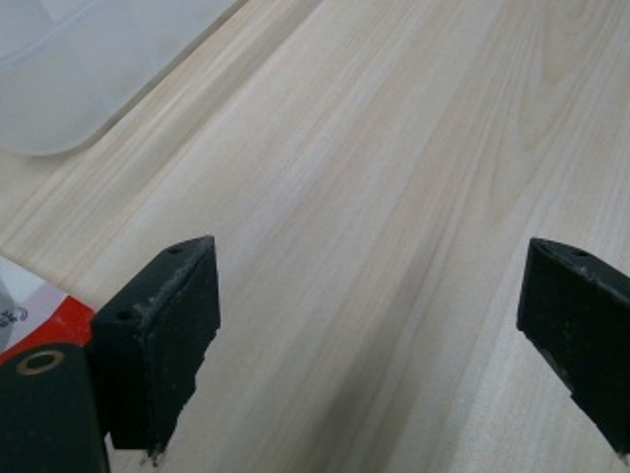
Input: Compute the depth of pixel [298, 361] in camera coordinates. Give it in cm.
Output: 13.8 centimeters
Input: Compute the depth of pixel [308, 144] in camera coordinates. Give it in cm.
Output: 17.5 centimeters
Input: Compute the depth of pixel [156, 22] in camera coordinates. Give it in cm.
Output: 16.3 centimeters
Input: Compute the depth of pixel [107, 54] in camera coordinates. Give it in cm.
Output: 14.9 centimeters
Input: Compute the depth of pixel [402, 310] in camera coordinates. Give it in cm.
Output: 14.6 centimeters
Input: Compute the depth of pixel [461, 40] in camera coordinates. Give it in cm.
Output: 20.3 centimeters
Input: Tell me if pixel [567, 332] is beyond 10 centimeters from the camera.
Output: No
